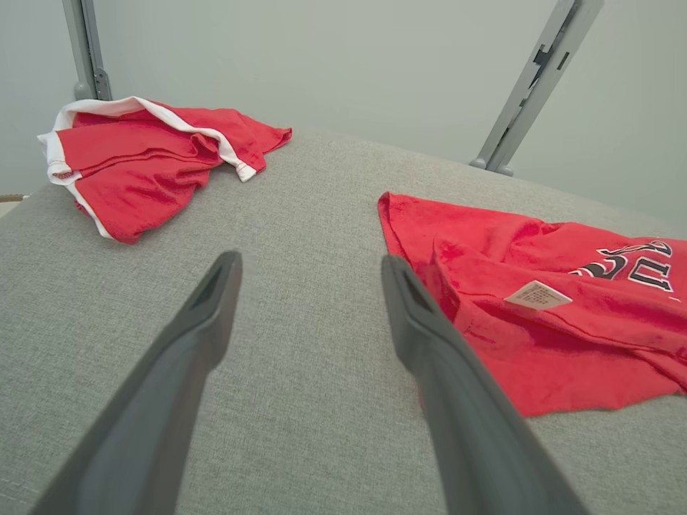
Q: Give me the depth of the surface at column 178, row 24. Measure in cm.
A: 73.1cm
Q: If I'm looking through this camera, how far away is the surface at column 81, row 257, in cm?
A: 24.5cm
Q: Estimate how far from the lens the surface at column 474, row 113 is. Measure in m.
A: 0.833m
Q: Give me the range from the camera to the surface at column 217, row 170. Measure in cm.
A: 35.7cm
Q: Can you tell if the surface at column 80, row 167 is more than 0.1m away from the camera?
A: Yes
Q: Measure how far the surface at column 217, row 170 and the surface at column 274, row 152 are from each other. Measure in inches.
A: 3.2in
